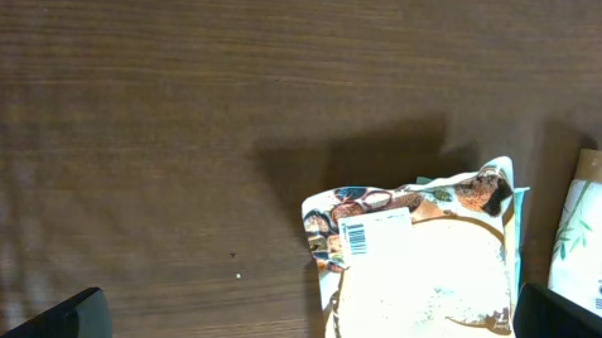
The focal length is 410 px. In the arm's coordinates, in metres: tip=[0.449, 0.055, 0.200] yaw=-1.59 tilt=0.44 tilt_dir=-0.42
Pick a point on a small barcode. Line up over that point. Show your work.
Small barcode: pixel (355, 231)
Going straight down, the gripper lands at: (260, 195)
Error right in the image ≈ 0.062 m
Error up in the image ≈ -0.021 m
Image right, in the arm's axes = (cos(yaw), sin(yaw)) = (cos(-1.59), sin(-1.59)) = (-0.019, -1.000)
Image up, in the arm's axes = (-sin(yaw), cos(yaw)) = (1.000, -0.019)
Move = error right × image right + error up × image up = 0.062 × (-0.019, -1.000) + (-0.021) × (1.000, -0.019) = (-0.022, -0.062) m
Goal = tip + move = (0.449, 0.055) + (-0.022, -0.062) = (0.427, -0.007) m
Length of the move = √((-0.022)² + (-0.062)²) = 0.066 m
Already lined up (within 0.02 m)? 0.066 ≥ 0.02, so no
